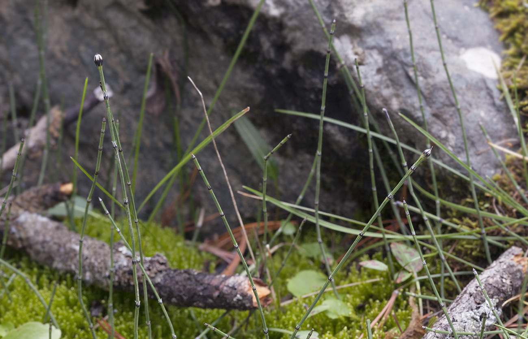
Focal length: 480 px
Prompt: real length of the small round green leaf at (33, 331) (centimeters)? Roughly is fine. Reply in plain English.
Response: The real-world length of the small round green leaf at (33, 331) comes to approximately 3 centimeters.

